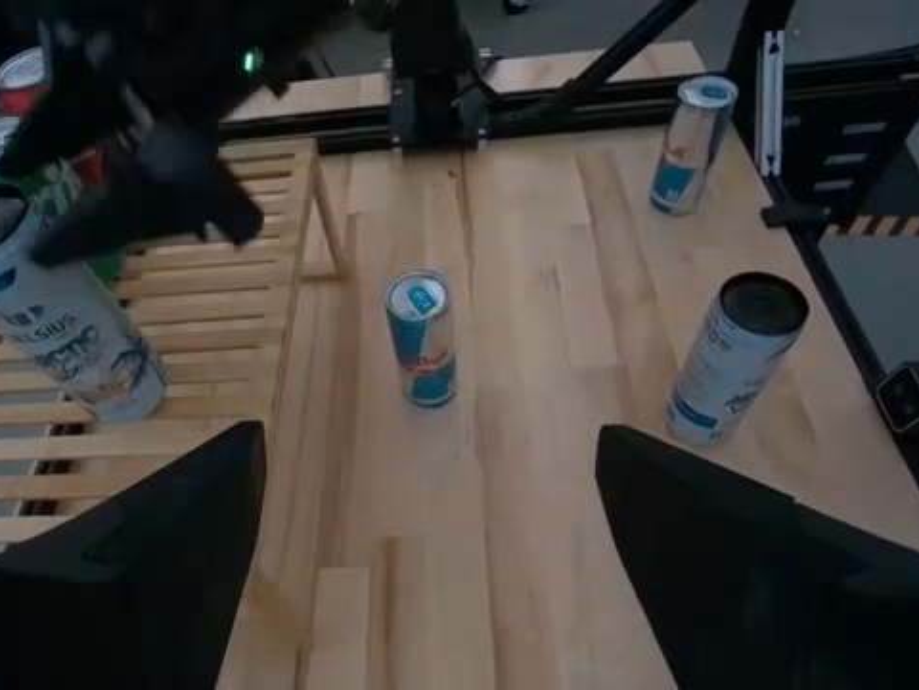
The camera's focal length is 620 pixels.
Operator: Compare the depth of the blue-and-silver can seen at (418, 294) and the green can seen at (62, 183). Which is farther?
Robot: blue-and-silver can
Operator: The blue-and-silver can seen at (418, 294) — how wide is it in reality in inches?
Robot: 1.9
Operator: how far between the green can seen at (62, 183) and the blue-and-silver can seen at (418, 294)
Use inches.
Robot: 10.3
